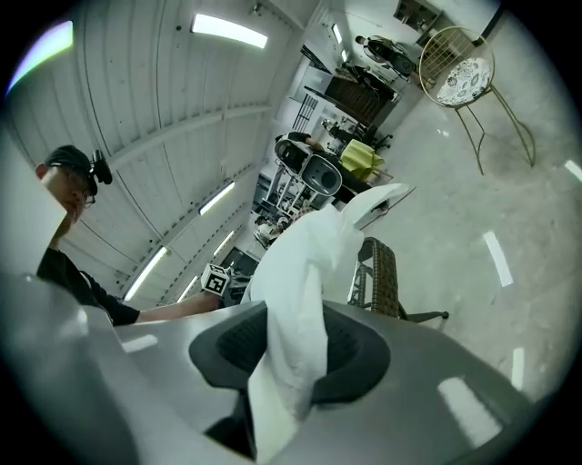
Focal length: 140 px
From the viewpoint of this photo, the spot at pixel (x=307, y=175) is 138.8 centimeters away.
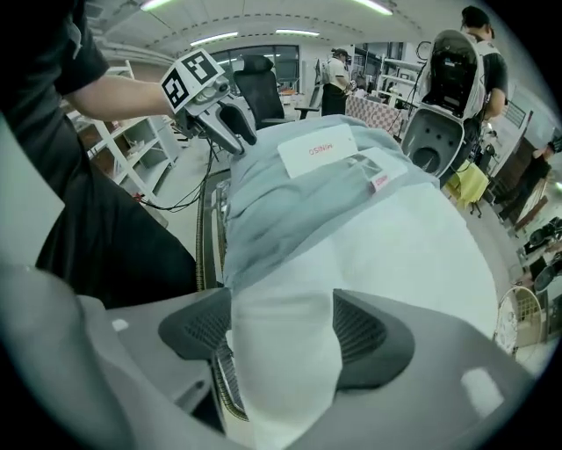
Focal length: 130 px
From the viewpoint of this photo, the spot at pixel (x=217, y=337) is 6.9 centimeters away.
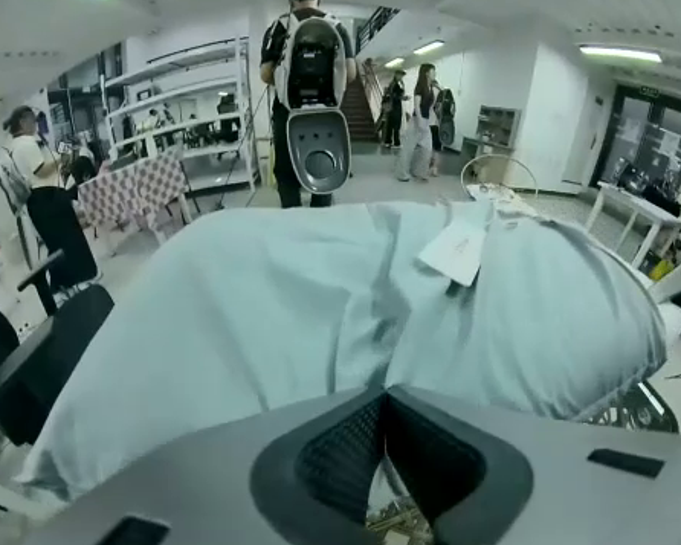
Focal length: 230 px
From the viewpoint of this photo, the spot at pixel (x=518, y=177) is 292.8 centimeters away.
